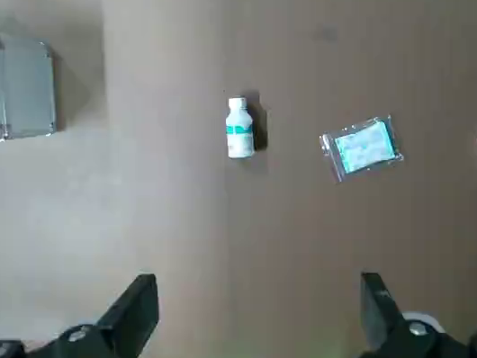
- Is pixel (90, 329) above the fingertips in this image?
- No.
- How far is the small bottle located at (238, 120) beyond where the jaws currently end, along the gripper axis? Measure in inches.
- That'd be 16.9 inches.
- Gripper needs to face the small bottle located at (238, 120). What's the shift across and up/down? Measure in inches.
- 2.5 inches left and 2.4 inches up, then it's aligned.
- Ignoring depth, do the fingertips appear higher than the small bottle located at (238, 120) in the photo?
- No.
